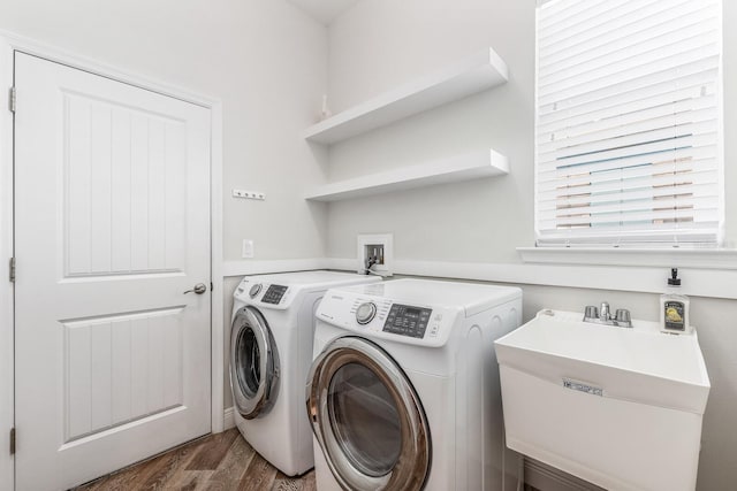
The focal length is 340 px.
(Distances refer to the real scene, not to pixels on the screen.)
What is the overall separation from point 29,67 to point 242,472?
2.12 meters

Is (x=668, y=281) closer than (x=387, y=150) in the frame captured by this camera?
Yes

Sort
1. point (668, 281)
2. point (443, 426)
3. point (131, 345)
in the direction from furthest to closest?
point (131, 345) > point (668, 281) > point (443, 426)

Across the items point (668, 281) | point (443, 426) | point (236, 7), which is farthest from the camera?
point (236, 7)

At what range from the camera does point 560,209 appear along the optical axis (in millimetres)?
1598

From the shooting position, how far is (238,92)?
2215 millimetres

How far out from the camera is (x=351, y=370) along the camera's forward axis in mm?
1334

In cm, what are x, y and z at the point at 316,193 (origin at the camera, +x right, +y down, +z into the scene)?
(-38, -37, 247)

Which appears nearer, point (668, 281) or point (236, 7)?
point (668, 281)

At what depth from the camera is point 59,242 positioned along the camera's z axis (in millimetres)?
1599

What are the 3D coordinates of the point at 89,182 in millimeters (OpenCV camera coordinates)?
(-1358, -308, 1673)

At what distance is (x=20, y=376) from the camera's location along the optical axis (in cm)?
151

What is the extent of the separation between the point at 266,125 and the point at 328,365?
68.0 inches

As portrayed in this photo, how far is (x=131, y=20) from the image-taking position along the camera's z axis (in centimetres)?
180

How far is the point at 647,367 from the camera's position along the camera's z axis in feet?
3.51

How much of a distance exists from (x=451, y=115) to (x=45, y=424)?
251 cm

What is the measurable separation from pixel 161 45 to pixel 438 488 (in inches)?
96.5

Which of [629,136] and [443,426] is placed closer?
[443,426]

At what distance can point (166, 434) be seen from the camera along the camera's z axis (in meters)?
1.90

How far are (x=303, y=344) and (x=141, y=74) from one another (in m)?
1.66

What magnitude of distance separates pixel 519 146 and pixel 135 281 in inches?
81.6

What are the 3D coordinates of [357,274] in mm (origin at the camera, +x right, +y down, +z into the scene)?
(-76, 200, 2395)

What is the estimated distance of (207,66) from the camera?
6.82 feet
